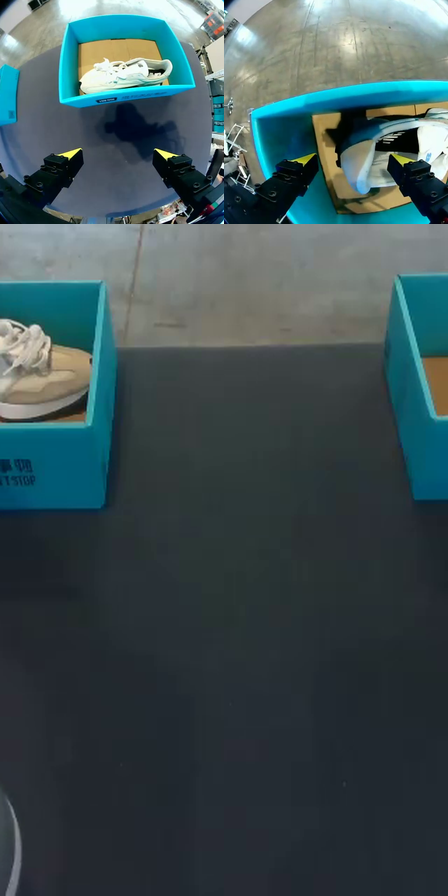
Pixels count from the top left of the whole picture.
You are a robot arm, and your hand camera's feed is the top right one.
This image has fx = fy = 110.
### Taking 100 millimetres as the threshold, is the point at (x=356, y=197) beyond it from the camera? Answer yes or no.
yes

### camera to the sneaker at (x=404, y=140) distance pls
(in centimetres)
13.2 centimetres

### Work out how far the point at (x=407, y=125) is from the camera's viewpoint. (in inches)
3.7 inches

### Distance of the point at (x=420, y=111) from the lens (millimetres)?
169 millimetres

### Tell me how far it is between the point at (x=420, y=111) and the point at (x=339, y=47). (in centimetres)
113.4 centimetres

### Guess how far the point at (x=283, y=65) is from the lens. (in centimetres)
115.8 centimetres

